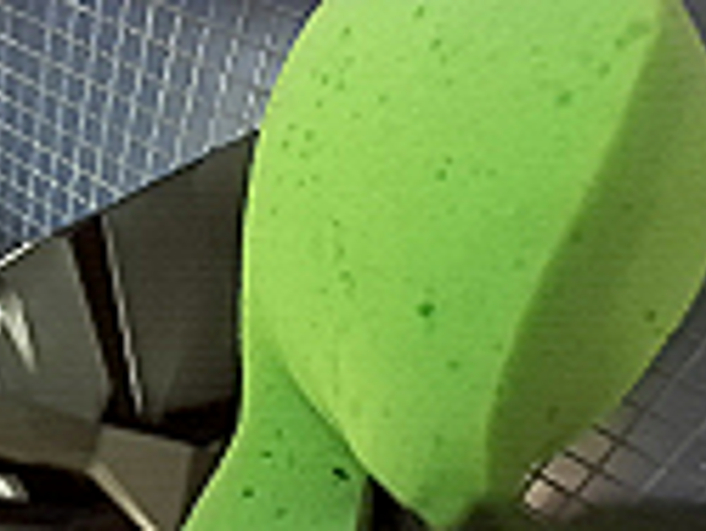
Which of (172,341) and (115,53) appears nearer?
(172,341)

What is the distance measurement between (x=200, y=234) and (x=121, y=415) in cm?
22.8

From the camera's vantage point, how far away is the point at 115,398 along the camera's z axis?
53.3 centimetres

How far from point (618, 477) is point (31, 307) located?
0.752 meters

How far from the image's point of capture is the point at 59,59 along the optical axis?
825mm

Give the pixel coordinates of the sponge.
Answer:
(477,240)

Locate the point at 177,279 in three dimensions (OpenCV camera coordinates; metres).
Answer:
(-0.179, 0.015, 0.496)

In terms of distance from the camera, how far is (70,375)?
546 millimetres

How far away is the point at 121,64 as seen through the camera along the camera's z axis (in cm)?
77.5

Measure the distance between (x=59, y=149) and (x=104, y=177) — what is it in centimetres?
11.8

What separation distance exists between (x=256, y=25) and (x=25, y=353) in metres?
0.513

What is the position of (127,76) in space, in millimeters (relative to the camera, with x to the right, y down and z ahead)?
(-363, -304, 777)

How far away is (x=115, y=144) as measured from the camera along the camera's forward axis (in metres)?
0.824

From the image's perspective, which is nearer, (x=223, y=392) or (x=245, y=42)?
(x=223, y=392)

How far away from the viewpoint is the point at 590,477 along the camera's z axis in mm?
652

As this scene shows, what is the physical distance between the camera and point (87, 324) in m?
0.526

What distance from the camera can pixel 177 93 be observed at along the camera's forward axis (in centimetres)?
74.4

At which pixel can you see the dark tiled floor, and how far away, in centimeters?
[81,115], 83.8 centimeters
